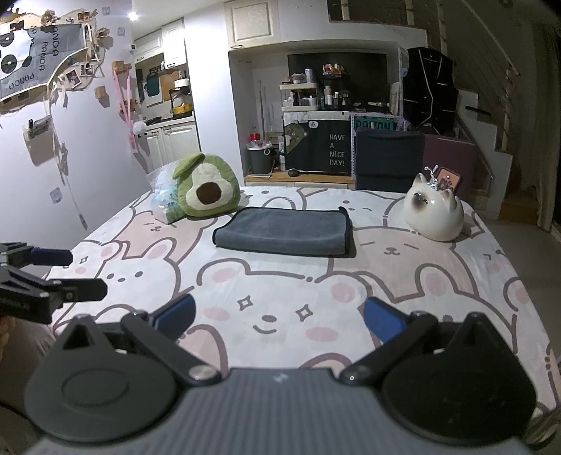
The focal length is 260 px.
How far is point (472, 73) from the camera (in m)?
1.378
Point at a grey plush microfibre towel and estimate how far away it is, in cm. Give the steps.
Location: (279, 231)
Endpoints: (214, 231), (351, 231)
Apparent span = 351 - 214 = 137 px
Real span ≈ 30.6 cm
Depth = focal length × real span / apparent span = 260 × 30.6 / 137 = 58.1 cm
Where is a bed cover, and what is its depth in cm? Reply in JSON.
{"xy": [267, 310], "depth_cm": 41.6}
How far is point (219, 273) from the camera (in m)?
0.504
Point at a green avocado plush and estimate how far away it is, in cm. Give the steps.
Location: (207, 183)
Endpoints: (177, 191), (236, 177)
Apparent span = √((236 - 177)² + (191 - 177)²) = 61 px
Real span ≈ 17.2 cm
Depth = focal length × real span / apparent span = 260 × 17.2 / 61 = 73.3 cm
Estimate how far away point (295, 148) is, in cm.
230.9
